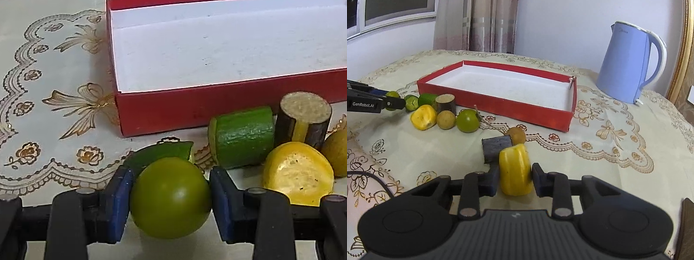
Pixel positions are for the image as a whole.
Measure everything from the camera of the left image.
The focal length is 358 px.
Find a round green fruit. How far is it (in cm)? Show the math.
Location: (170, 197)
Opposite edges: (170, 157), (170, 239)
Apparent span = 239 - 157 = 82 px
Real span ≈ 3.2 cm
Depth = focal length * real span / apparent span = 358 * 3.2 / 82 = 14.0 cm
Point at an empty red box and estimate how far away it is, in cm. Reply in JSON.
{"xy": [284, 90], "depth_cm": 23.3}
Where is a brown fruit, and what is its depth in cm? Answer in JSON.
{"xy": [344, 152], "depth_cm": 18.9}
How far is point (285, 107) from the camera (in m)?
0.207
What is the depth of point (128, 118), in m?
0.226
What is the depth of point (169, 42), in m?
0.343
